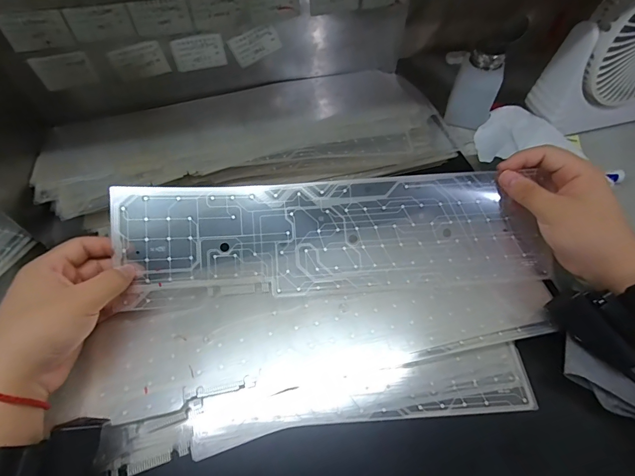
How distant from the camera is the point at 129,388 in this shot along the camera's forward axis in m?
0.294

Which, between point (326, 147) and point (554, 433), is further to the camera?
point (326, 147)

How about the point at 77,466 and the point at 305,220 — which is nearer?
the point at 77,466

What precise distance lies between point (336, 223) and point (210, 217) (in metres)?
0.123

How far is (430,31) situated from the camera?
0.635 metres

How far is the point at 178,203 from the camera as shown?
0.337 m

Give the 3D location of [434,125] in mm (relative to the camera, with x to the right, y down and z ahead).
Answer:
(155, -150, 471)

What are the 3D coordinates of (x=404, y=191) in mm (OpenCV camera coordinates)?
(87, -47, 353)

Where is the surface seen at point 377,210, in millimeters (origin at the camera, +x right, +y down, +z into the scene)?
(60, -28, 353)

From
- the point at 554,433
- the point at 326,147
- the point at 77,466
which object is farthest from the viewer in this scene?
the point at 326,147

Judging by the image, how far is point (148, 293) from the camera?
0.322 m

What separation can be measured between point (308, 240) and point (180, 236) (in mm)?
122

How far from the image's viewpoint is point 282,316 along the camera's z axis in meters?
0.328

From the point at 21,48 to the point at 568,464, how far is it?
2.142 ft

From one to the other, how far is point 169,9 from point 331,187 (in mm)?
268

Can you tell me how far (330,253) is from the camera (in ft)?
1.142

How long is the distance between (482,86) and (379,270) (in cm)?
29.1

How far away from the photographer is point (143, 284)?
322mm

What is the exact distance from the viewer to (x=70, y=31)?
1.244 feet

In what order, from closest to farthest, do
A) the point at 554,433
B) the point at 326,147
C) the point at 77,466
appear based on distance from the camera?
the point at 77,466 < the point at 554,433 < the point at 326,147

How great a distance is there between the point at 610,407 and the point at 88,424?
40.2cm

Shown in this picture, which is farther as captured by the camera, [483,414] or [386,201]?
[386,201]

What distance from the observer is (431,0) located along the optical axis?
0.601 meters
